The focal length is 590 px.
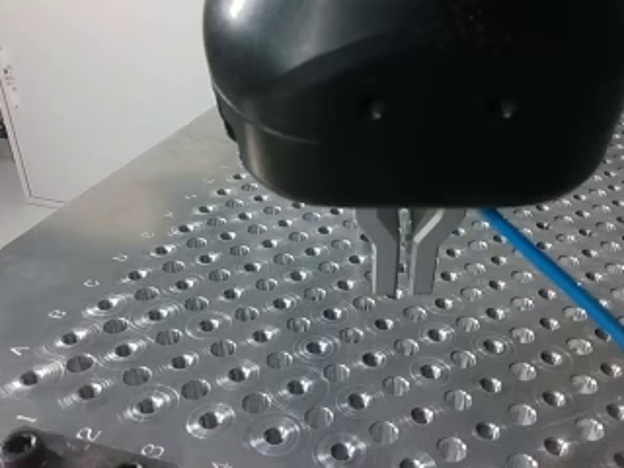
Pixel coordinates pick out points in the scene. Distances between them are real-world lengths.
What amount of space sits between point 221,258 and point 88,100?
1357 mm

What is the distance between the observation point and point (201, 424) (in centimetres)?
17.7

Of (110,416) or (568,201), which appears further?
(568,201)

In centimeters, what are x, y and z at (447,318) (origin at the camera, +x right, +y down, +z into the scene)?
(5.1, 3.2, 22.1)

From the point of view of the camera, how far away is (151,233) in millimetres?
272

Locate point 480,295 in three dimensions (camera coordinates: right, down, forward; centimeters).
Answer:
(6.9, 2.5, 23.6)

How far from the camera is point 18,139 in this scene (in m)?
1.607

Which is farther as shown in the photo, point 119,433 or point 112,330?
point 112,330

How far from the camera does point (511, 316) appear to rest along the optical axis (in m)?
0.222

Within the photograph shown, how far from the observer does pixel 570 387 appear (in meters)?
0.190

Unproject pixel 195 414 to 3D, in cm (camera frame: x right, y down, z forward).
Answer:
(-3.5, 5.4, 18.0)

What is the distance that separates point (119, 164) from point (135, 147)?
2.98 inches

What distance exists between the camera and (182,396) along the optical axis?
7.31 inches

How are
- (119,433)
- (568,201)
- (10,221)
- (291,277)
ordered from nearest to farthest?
(119,433)
(291,277)
(568,201)
(10,221)

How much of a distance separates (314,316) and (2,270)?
4.95 inches

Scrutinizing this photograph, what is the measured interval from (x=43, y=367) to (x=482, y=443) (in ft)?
0.458

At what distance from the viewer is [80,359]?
0.660ft

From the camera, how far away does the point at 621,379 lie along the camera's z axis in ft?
0.634

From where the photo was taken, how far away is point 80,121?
1.516m

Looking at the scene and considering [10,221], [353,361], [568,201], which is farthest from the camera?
[10,221]

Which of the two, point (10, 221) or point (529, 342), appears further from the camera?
point (10, 221)

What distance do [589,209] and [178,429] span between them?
9.22 inches

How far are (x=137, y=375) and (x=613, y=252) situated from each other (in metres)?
0.211
